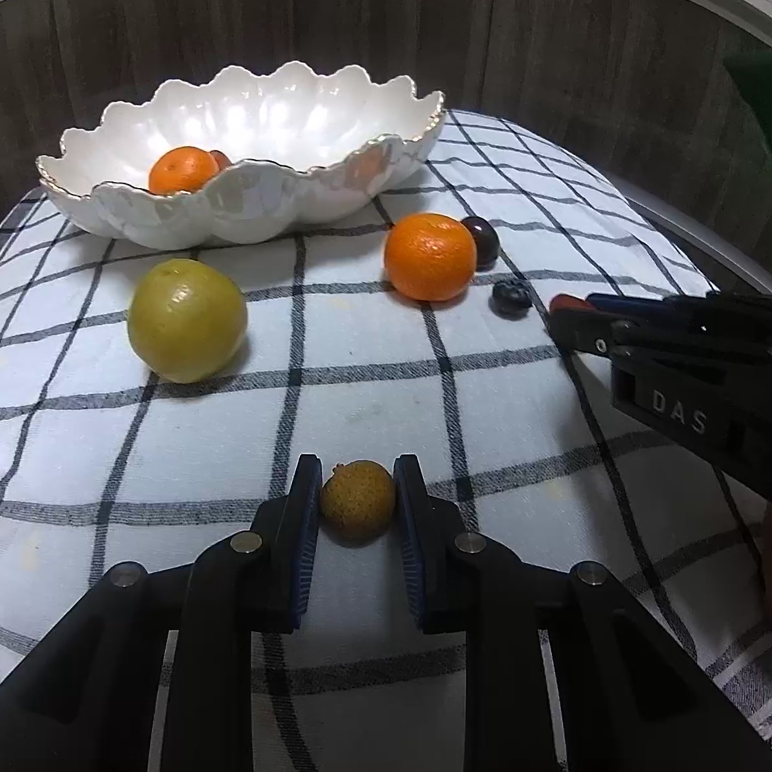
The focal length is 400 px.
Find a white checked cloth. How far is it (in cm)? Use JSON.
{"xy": [362, 391], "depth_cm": 15.4}
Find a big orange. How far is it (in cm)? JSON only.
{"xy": [431, 256], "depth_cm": 16.8}
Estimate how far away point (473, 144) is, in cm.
33.1
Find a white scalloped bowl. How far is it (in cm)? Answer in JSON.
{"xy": [257, 115], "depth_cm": 31.7}
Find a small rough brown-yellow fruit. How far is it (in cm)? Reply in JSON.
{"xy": [359, 500], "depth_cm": 10.4}
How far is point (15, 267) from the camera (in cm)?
21.0
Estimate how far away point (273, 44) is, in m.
0.558
